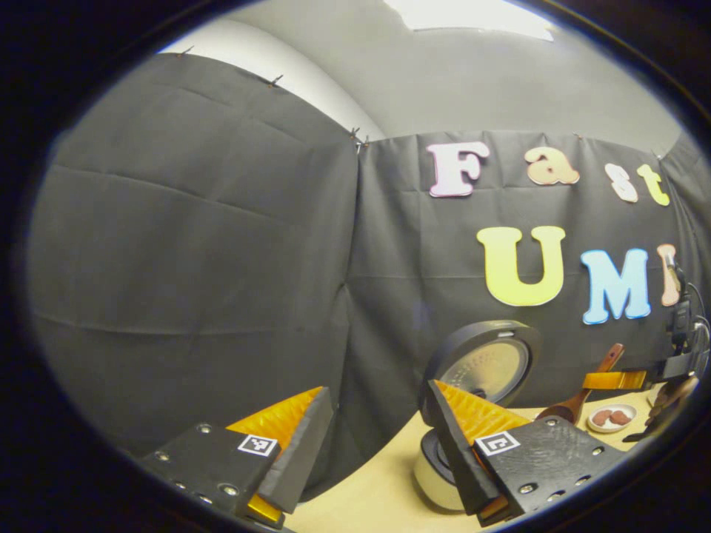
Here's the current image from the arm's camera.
Range to pixel (391, 411)? In millimetres, please. Return JSON.
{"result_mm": 907}
What's the range from the camera to pixel (402, 259)? In millimetres, please. Return JSON.
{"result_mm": 1010}
Measure the straight-line distance from pixel (383, 224) to pixel (347, 205). In millimetres, please. Return JSON.
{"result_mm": 212}
